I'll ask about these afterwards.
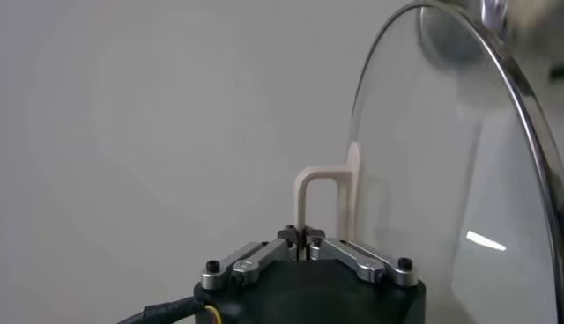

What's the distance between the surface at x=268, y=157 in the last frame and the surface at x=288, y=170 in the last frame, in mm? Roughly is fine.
50
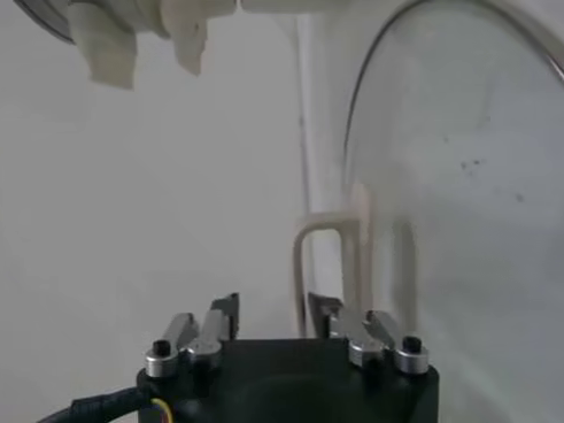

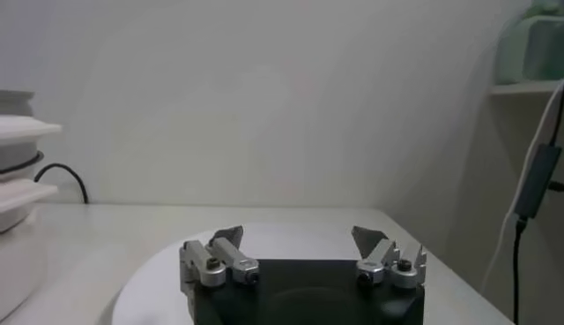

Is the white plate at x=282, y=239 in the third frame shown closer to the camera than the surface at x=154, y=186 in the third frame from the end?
yep
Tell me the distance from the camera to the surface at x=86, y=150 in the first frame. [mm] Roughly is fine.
613
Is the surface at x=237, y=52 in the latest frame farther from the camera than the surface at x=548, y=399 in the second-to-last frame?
yep
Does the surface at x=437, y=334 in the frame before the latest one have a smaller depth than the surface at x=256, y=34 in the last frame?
yep
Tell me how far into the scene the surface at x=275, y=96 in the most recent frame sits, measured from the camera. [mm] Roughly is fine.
582
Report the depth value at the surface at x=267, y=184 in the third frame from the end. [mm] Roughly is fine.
605
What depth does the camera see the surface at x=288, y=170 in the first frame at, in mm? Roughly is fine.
595
